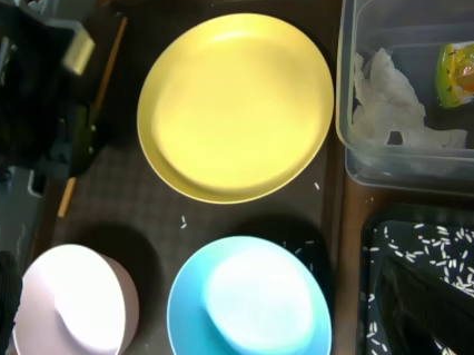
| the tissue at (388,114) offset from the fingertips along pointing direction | 7.7in |
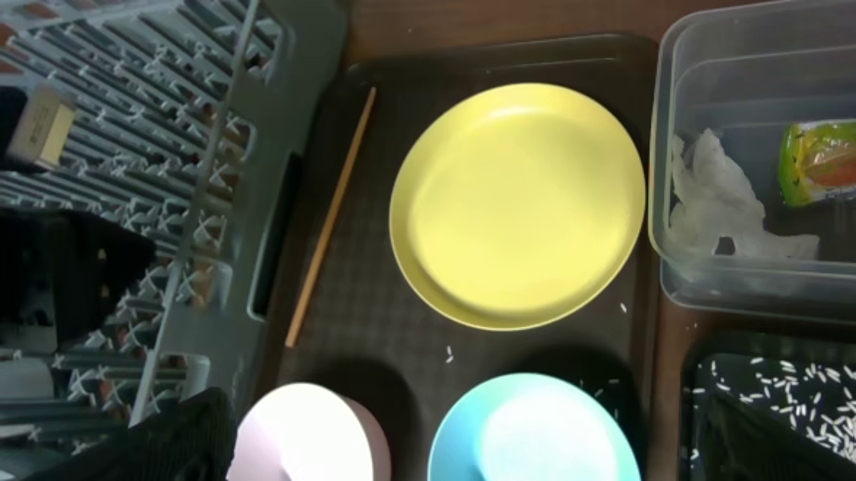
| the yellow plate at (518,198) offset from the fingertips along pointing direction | 10.5in |
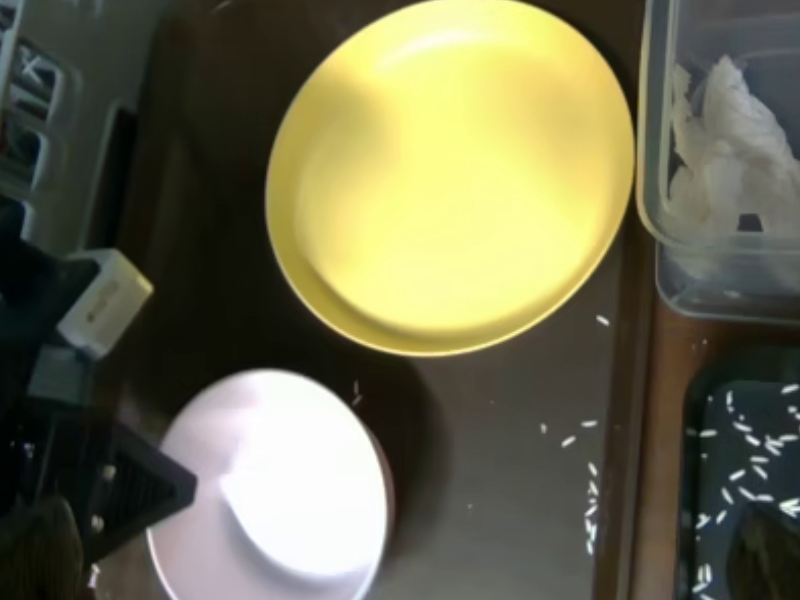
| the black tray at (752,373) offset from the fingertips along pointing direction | 6.7in |
